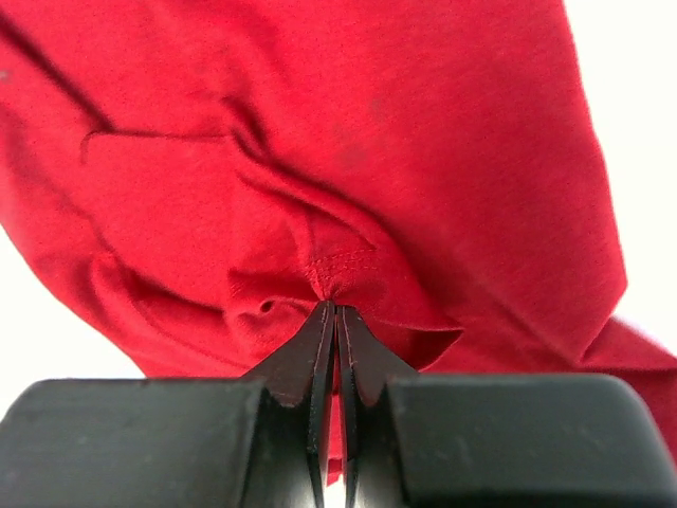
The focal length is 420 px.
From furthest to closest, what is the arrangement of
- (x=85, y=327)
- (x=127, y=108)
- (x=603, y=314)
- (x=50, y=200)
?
(x=85, y=327) → (x=50, y=200) → (x=127, y=108) → (x=603, y=314)

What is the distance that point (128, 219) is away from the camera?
18.4 centimetres

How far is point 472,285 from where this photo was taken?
14.7 cm

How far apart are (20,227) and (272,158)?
130mm

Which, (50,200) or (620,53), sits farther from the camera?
(50,200)

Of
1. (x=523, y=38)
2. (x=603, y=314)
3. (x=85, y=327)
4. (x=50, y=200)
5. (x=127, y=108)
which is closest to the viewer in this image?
(x=523, y=38)

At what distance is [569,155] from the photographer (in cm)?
12.2

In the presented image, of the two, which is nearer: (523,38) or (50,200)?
(523,38)

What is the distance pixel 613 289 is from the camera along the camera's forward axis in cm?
13.7

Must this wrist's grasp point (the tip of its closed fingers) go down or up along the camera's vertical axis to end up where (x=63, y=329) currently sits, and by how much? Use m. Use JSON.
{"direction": "down", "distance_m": 0.029}

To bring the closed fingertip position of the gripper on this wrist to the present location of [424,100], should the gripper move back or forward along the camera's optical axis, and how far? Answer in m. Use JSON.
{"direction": "back", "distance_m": 0.026}

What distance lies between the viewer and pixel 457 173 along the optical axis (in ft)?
0.43

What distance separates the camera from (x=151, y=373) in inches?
9.04

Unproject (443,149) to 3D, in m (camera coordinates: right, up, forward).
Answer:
(0.034, 0.031, 0.128)

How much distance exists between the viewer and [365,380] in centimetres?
7.9

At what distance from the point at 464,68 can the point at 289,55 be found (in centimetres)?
5.3

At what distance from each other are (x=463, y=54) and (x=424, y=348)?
0.11m

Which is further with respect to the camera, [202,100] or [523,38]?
[202,100]

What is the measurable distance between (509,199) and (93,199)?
169 millimetres

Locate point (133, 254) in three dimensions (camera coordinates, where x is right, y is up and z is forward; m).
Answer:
(-0.093, -0.001, 0.193)

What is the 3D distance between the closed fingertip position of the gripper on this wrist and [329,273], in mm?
13

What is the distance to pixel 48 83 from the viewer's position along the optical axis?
0.16 meters

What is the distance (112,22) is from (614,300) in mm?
196

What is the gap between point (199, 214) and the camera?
176mm

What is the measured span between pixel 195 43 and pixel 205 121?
0.096 ft

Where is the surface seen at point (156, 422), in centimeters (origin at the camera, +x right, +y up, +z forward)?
(-1.4, -1.3, 3.2)

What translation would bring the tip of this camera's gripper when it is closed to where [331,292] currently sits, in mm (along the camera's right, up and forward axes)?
(-1, 6, 1)
